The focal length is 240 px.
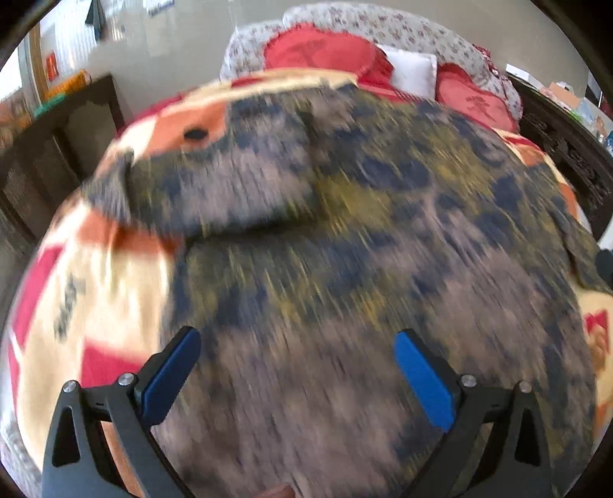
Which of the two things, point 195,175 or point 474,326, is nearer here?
point 474,326

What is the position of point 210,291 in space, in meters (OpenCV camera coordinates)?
(-0.057, 0.019, 0.146)

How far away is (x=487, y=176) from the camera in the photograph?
0.640 feet

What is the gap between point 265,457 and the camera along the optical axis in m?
0.091

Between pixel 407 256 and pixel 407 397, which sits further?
pixel 407 256

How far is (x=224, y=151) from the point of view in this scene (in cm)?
21.1

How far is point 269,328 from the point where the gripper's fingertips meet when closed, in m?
0.018

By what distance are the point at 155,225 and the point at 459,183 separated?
293mm

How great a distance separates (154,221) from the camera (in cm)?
16.7

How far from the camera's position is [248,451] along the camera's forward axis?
0.093m

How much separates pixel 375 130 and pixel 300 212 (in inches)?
6.13

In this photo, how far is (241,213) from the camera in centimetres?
16.1

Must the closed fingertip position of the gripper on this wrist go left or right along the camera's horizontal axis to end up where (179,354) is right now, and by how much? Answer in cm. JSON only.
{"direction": "left", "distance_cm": 4.9}

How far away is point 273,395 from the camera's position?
0.372ft

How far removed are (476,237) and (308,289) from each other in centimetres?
16.1

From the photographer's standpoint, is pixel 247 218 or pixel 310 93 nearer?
pixel 247 218

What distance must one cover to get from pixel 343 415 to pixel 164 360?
0.094m

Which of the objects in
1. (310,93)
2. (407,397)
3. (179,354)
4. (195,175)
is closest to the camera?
(179,354)

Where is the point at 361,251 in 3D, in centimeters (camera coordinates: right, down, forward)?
(4.6, -0.8, 16.4)

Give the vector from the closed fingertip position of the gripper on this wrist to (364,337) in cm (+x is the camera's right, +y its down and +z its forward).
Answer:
(4.0, 1.0, 0.0)

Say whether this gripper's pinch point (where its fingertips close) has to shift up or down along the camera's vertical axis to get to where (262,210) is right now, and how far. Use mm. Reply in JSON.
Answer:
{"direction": "up", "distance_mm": 70}

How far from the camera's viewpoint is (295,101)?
0.681 feet

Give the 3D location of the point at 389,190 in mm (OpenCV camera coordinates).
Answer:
(84, -64, 195)

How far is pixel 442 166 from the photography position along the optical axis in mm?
205

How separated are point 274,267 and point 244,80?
0.435 m

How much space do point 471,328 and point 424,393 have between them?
86 mm

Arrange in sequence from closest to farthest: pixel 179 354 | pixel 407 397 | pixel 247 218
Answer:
pixel 179 354
pixel 407 397
pixel 247 218
